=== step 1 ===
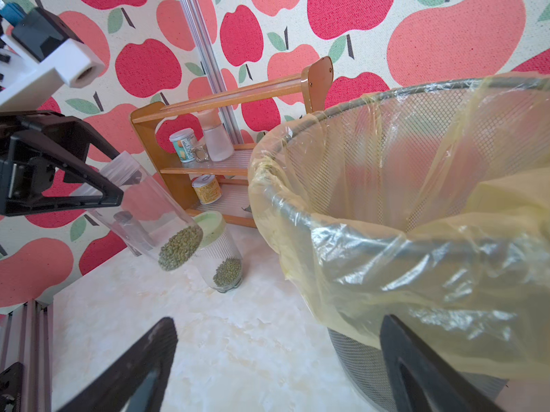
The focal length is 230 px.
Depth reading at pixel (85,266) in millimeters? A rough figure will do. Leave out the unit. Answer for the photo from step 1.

682

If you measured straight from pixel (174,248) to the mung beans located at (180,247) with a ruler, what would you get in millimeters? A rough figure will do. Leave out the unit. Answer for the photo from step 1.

6

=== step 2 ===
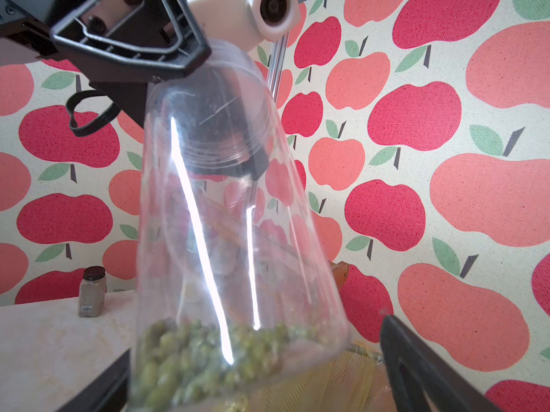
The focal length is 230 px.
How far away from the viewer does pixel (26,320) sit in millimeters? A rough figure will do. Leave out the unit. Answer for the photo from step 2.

532

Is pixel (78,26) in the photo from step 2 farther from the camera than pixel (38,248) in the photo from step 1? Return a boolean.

False

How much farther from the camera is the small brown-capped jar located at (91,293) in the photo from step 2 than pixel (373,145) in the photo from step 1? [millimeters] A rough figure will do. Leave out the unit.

280

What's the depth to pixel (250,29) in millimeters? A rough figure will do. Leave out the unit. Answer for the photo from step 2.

154

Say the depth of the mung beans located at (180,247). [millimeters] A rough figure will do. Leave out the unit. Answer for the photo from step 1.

255

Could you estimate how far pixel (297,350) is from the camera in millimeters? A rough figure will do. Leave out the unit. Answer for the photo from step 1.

338

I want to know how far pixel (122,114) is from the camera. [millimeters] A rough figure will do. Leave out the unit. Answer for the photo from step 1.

660

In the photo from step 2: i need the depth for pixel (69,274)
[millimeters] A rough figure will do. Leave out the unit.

653

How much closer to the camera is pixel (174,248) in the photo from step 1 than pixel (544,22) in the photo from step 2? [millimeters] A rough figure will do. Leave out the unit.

105

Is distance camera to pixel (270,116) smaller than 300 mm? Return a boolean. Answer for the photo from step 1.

False

